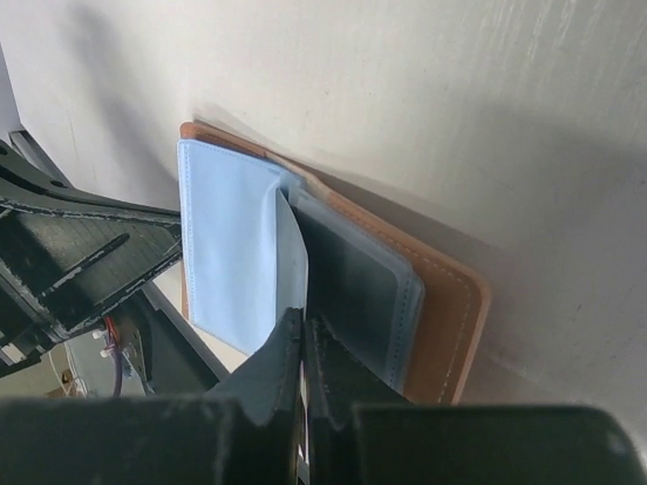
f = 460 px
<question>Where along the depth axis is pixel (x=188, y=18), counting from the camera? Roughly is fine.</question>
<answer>Around 0.20 metres.</answer>
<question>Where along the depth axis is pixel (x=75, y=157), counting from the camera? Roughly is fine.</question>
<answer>Around 0.37 metres.</answer>
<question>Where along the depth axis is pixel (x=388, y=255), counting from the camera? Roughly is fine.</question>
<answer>Around 0.13 metres.</answer>
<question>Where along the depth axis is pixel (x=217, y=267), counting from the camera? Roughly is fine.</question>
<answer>Around 0.20 metres.</answer>
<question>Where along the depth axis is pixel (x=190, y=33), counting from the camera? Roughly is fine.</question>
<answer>Around 0.20 metres.</answer>
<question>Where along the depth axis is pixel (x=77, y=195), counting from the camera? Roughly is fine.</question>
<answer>Around 0.22 metres.</answer>
